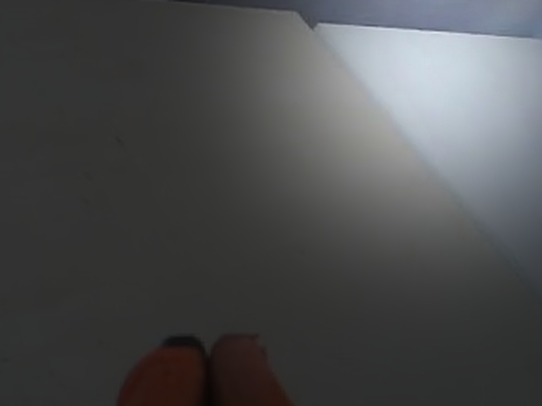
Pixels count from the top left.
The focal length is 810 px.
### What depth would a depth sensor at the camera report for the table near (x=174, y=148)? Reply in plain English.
The table near (x=174, y=148) has a depth from the camera of 0.679 m.

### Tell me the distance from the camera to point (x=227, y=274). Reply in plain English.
The range from the camera to point (x=227, y=274) is 0.610 m.

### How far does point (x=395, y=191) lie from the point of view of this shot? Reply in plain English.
Looking through the camera, point (x=395, y=191) is about 0.867 m away.

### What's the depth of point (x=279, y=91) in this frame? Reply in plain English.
The camera is separated from point (x=279, y=91) by 0.863 m.

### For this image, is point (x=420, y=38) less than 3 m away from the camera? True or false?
true

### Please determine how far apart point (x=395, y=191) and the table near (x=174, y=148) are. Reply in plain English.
The actual distance between point (x=395, y=191) and the table near (x=174, y=148) is close to 0.284 m.

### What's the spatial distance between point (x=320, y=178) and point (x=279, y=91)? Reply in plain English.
Between point (x=320, y=178) and point (x=279, y=91), the distance is 0.125 m.

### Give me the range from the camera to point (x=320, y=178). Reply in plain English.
The camera depth at point (x=320, y=178) is 0.791 m.

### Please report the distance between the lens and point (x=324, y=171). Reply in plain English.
The camera sees point (x=324, y=171) at a depth of 0.803 m.

